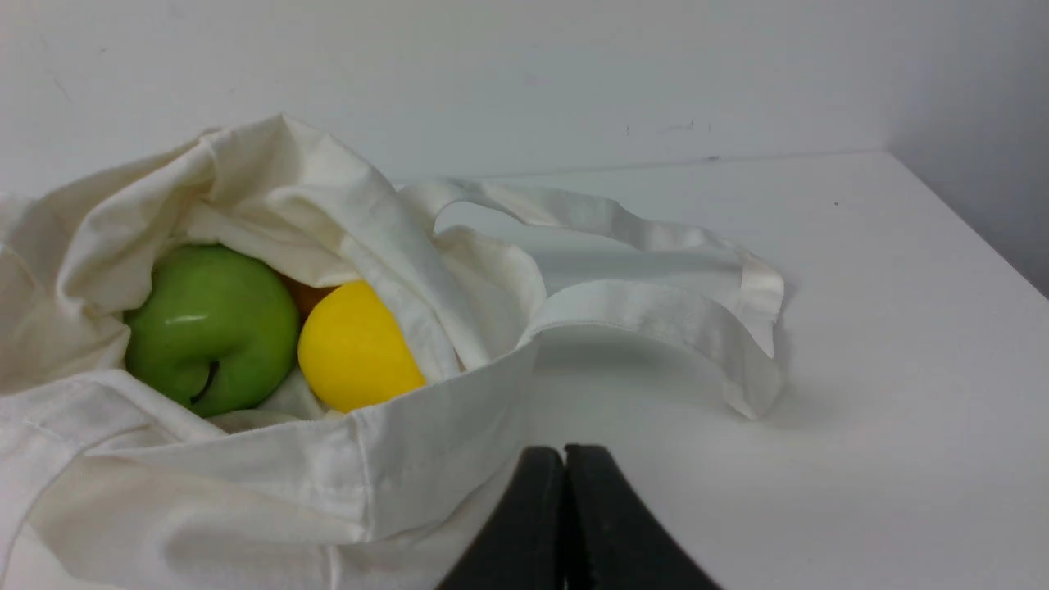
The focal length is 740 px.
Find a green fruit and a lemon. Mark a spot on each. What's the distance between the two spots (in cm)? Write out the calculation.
Green fruit: pixel (211, 329), depth ≈ 31.8 cm
Lemon: pixel (355, 347), depth ≈ 32.3 cm
Difference in the image plane ≈ 6.0 cm
Depth difference = 32.3 - 31.8 = 0.5 cm
Straight-line distance = √(difference in the image plane² + depth difference²) = √(6.0² + 0.5²) = 6.0 cm
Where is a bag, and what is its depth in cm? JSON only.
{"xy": [271, 484], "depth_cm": 24.9}
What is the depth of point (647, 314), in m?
0.297
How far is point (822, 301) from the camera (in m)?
0.418
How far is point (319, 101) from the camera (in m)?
0.535
